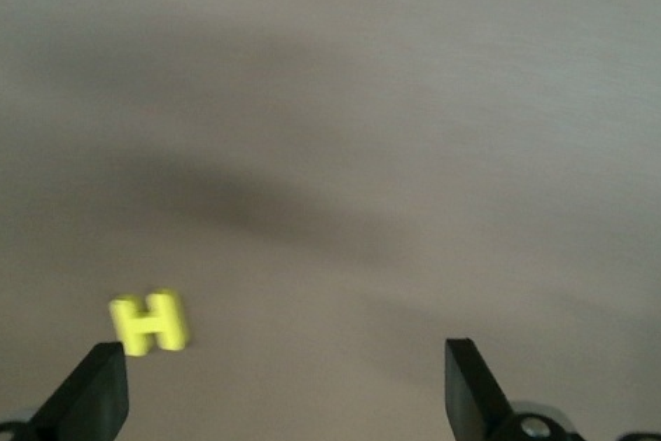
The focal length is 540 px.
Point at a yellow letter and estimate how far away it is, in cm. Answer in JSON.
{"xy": [161, 322], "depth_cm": 27.6}
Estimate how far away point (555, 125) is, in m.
0.26
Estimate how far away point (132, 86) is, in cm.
26.6
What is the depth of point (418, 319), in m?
0.28
